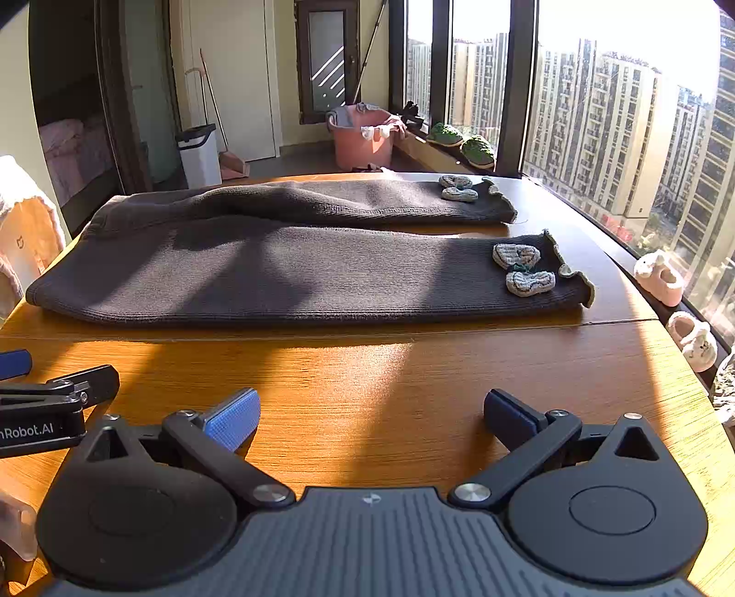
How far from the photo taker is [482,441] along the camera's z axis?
11.4 centimetres

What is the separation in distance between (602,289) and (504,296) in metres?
0.081

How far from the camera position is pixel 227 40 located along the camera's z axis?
162.7 cm

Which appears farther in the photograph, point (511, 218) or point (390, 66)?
point (390, 66)

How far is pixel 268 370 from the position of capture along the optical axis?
0.136 meters

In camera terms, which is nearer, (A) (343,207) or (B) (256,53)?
(A) (343,207)

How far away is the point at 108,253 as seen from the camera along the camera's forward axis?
0.720ft

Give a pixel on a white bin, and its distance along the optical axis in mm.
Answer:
(198, 153), 1638 mm

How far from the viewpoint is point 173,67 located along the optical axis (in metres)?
1.620

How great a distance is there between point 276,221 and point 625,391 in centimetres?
24.1

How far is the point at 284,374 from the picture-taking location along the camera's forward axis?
5.33 inches

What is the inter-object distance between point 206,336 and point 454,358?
0.114 m

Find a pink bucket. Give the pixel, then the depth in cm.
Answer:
(358, 139), 178.5 cm

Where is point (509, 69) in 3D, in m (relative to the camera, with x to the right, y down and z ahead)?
(0.527, -0.943, 0.999)

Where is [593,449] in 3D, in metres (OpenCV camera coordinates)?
(0.060, 0.037, 0.075)

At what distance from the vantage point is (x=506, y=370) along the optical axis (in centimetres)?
13.8

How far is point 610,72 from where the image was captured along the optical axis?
2.182ft

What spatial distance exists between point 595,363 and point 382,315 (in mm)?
106

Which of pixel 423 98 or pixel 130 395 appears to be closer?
pixel 130 395
